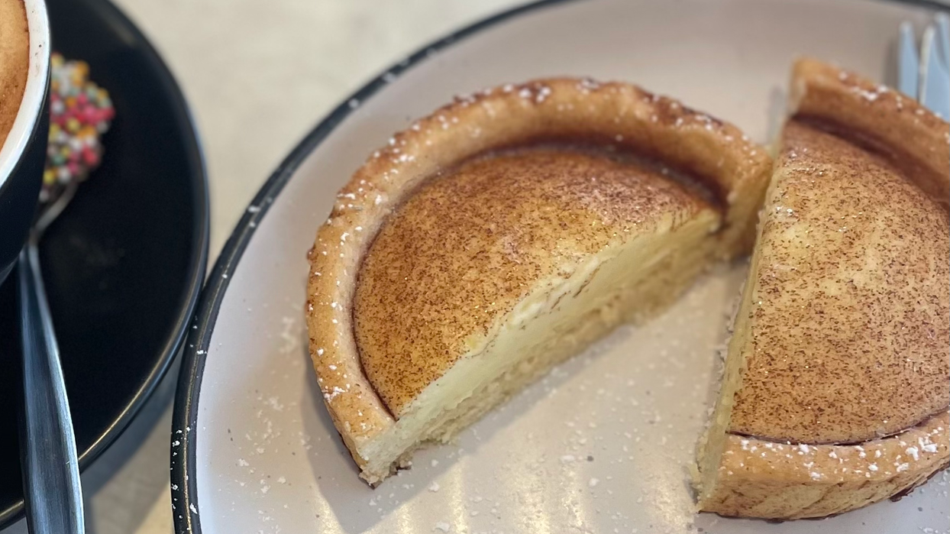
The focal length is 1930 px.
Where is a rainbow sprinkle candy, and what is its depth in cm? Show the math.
Pixel: (73, 124)
Edge pixels: (52, 199), (79, 59)
Span in pixels = √((79 - 52)² + (199 - 59)²) = 143 px
Real span ≈ 2.5 cm
Depth = focal length · real span / span in pixels = 1930 · 2.5 / 143 = 33.7 cm
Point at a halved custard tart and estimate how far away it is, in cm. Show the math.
Pixel: (510, 251)
Edge pixels: (317, 370), (722, 124)
Span in pixels = √((722 - 317)² + (370 - 124)²) = 474 px
Real span ≈ 8.0 cm
Depth = focal length · real span / span in pixels = 1930 · 8.0 / 474 = 32.6 cm
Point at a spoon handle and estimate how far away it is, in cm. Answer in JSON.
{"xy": [49, 465], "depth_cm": 29.6}
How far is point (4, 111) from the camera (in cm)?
28.5
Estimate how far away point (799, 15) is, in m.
0.35
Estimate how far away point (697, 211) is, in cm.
33.3
